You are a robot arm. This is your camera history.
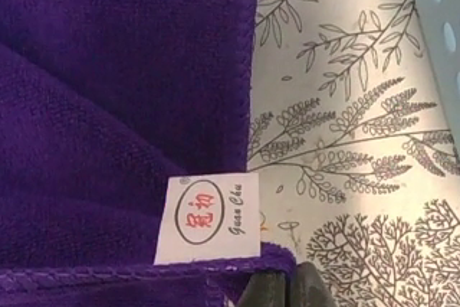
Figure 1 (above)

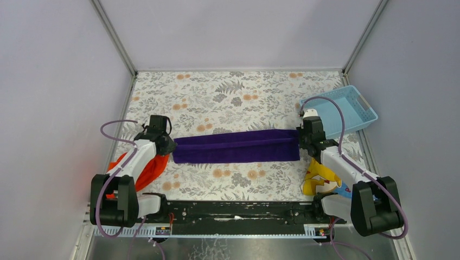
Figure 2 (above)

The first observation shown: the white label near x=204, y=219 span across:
2.3 cm
